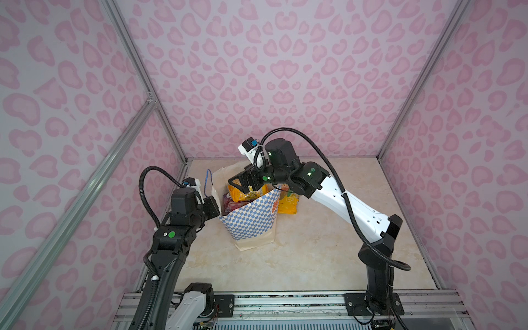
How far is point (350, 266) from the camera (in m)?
0.841
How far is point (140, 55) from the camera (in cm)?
82.1
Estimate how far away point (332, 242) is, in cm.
90.8
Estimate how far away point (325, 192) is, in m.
0.490
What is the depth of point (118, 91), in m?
0.755
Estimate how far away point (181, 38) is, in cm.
79.2
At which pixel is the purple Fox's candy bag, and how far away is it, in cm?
(229, 205), 86.9 cm
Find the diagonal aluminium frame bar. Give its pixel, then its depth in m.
(65, 226), 0.525 m
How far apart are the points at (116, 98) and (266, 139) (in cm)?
59.5
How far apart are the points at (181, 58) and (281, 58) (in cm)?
40.9
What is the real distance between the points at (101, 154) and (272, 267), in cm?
73.8
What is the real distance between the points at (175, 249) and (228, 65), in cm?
75.2
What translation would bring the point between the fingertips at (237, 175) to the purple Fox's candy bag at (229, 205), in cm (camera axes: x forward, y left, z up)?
19.2, 6.7, -12.8
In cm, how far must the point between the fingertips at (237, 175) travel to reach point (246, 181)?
9.5
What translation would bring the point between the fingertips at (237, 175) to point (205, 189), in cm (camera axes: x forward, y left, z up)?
0.8, 10.6, -4.7
